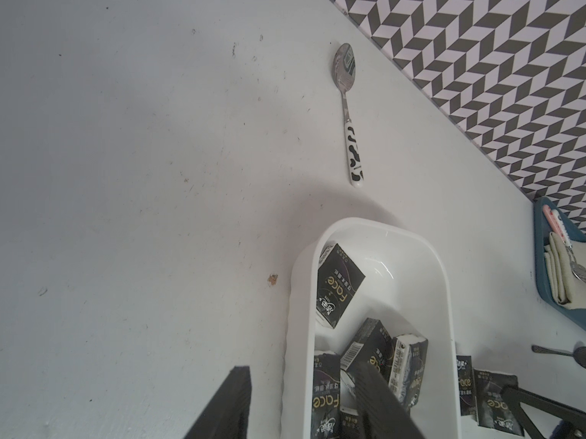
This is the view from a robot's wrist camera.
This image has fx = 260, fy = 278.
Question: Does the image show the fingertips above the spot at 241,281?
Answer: no

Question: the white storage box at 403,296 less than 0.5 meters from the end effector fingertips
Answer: yes

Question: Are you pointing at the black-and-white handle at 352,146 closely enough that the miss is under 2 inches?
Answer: no

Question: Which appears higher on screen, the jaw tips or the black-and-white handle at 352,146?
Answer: the black-and-white handle at 352,146

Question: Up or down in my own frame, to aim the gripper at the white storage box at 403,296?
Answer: down

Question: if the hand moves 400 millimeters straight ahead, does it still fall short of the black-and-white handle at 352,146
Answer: no

